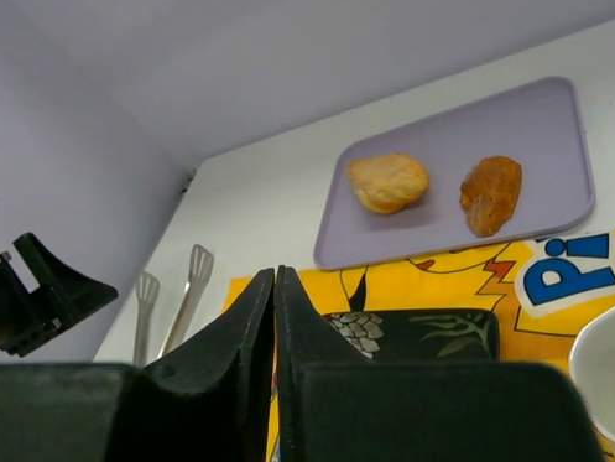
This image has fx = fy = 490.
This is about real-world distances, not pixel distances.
Q: distance between point (598, 3) and point (177, 188)?
79.5 cm
Which is closer to where the photo was taken from, point (180, 146) or point (431, 245)?
point (431, 245)
What's the distance to point (144, 278) from the camera position?
83.2 cm
distance from camera to point (598, 3)?
57.1 cm
which is nearer, point (576, 181) or point (209, 150)
point (576, 181)
What depth would a depth sensor at the camera report for point (177, 188)?
103.6 cm
